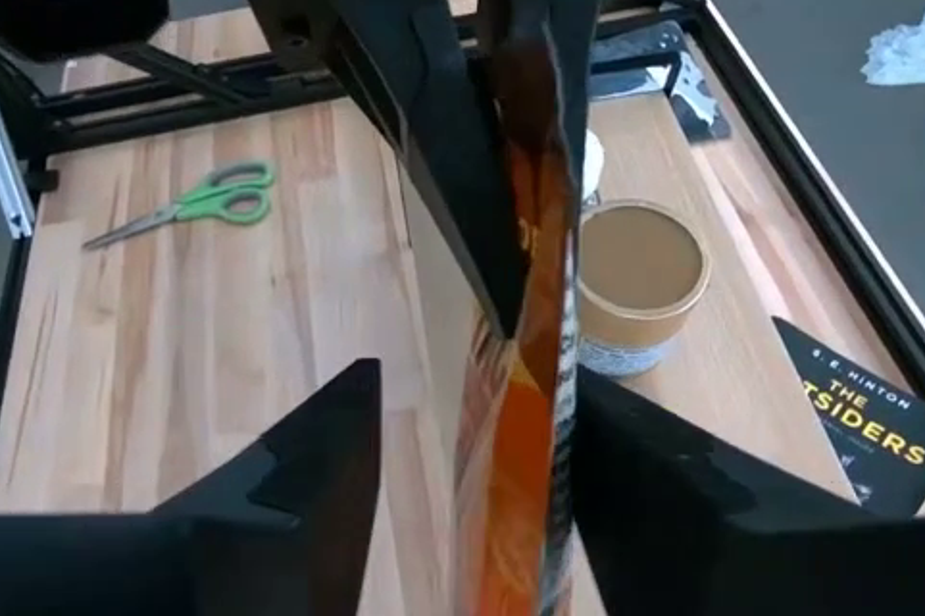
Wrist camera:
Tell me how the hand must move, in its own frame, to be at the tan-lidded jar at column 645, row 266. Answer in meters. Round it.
right 0.09, down 0.03 and forward 0.15
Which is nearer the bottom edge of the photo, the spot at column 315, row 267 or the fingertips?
The fingertips.
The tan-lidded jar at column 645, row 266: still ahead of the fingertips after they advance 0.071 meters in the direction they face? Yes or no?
Yes.
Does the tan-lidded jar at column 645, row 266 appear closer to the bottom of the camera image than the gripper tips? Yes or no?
No.
